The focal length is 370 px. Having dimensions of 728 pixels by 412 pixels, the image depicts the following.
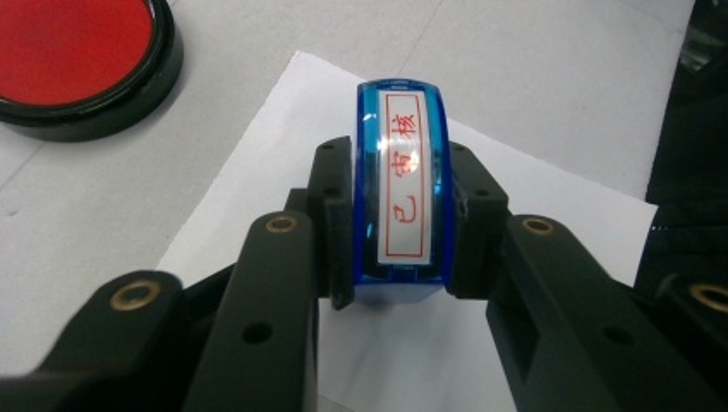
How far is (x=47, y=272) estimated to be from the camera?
0.112 metres

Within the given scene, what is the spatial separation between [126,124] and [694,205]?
227 millimetres

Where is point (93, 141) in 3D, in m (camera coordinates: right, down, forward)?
(-0.092, -0.022, 0.126)

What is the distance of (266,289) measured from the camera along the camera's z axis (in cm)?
5.8

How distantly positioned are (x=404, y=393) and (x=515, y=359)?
5.3 cm

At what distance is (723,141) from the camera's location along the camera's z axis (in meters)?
0.175

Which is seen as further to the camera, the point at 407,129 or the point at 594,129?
the point at 594,129

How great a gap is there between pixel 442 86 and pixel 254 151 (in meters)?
0.077

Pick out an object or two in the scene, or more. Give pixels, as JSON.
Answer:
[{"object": "blue see-through stamp", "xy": [400, 184]}]

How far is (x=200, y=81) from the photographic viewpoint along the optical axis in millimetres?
138

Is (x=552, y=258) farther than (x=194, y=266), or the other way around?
(x=194, y=266)

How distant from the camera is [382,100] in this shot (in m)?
0.095

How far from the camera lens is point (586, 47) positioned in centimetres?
16.2

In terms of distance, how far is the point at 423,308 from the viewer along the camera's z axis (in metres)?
0.120

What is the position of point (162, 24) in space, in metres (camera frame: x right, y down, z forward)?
(-0.070, -0.063, 0.129)

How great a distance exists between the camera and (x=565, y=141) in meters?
0.145

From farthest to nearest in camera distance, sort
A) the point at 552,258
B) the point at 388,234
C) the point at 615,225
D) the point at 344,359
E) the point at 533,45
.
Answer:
the point at 533,45
the point at 615,225
the point at 344,359
the point at 388,234
the point at 552,258
